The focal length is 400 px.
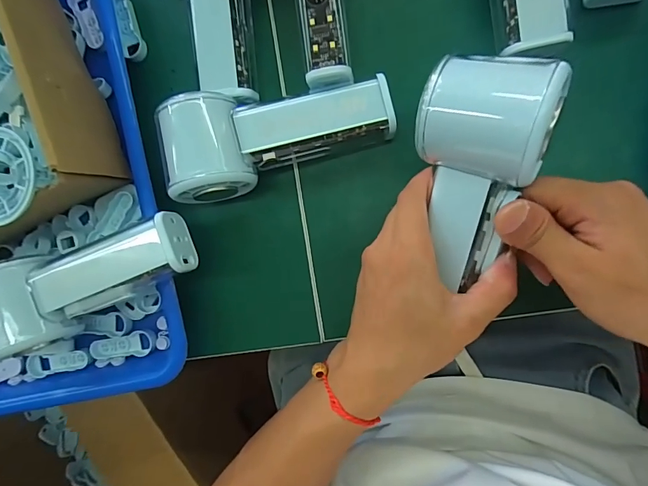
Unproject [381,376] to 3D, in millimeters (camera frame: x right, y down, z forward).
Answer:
(33, 75, 223)

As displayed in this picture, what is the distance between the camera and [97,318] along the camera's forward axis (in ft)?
0.99

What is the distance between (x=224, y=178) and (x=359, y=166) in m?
0.10

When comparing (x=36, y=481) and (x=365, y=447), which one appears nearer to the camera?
(x=365, y=447)

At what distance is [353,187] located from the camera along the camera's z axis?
284mm

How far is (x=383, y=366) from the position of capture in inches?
8.72

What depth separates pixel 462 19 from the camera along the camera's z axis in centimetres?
27.0

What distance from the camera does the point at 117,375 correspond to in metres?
0.30

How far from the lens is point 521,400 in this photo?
312 mm

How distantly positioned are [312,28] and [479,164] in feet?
0.45

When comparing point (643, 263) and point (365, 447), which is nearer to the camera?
point (643, 263)

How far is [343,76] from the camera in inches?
9.88

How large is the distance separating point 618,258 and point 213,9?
271mm

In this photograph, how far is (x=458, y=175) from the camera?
0.21m

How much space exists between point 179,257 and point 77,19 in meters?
0.21

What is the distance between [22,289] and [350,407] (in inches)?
8.77

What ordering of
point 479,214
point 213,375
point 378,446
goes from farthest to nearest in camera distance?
point 213,375 → point 378,446 → point 479,214

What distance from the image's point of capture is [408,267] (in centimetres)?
20.7

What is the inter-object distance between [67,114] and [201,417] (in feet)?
1.44

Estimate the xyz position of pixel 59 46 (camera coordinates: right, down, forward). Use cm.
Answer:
(-17.1, -12.7, 25.7)

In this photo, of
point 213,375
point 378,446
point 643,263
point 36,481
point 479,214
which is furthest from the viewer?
point 36,481

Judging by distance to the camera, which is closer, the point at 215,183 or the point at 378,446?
the point at 215,183

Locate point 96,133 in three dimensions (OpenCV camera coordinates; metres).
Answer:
(-0.152, -0.073, 0.265)
